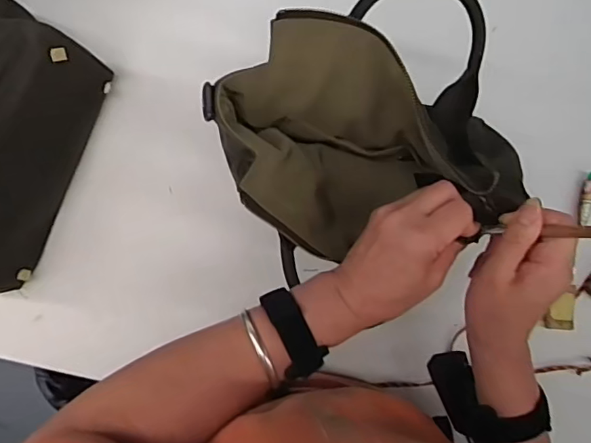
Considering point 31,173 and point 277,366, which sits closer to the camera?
point 277,366

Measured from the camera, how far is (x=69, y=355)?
0.543 metres

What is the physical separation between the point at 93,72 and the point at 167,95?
7.2cm

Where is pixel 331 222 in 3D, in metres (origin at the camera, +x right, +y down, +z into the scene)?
(0.031, 0.001, 0.445)

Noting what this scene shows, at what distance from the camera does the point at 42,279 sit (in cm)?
54.2

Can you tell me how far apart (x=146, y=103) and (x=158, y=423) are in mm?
336

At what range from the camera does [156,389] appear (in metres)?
0.340

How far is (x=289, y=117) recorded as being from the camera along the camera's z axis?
0.444m

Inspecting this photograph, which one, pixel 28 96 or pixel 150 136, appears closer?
pixel 28 96

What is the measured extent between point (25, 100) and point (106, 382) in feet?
0.812

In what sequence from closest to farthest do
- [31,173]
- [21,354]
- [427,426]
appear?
[427,426]
[31,173]
[21,354]

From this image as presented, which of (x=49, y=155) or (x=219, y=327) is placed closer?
(x=219, y=327)

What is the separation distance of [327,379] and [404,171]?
0.202m

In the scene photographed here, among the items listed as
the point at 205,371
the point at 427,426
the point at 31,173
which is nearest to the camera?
the point at 205,371

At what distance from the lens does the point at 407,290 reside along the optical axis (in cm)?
36.6

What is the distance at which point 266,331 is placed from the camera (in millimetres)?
359

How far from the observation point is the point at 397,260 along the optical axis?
0.354 metres

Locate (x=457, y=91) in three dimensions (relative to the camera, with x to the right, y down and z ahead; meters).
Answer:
(0.133, -0.107, 0.423)

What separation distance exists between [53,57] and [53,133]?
0.071 meters

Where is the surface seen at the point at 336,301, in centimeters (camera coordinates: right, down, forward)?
(3.0, 5.7, 37.3)

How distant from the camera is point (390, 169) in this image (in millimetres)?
478

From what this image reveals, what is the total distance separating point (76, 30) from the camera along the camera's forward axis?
1.747ft

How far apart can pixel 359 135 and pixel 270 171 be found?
10.6 cm
